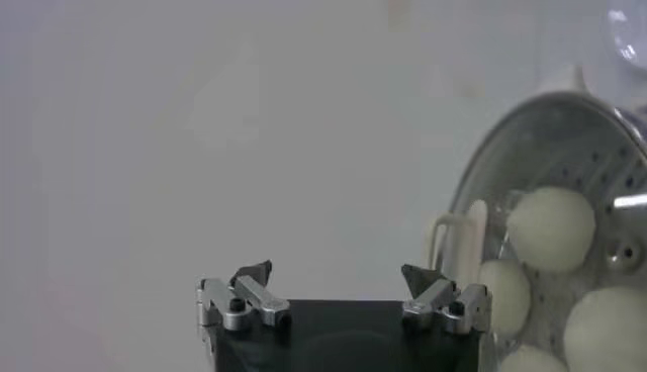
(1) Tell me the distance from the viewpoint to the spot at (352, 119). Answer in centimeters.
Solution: About 64.2 centimeters.
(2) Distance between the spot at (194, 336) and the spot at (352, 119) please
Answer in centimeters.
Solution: About 49.7 centimeters.
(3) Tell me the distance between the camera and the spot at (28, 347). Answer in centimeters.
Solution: About 61.2 centimeters.
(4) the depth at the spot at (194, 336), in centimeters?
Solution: About 60.3 centimeters.
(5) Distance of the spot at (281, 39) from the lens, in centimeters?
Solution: About 68.4 centimeters.
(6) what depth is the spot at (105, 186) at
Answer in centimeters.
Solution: About 66.8 centimeters.
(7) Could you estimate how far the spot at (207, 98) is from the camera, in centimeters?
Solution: About 67.9 centimeters.
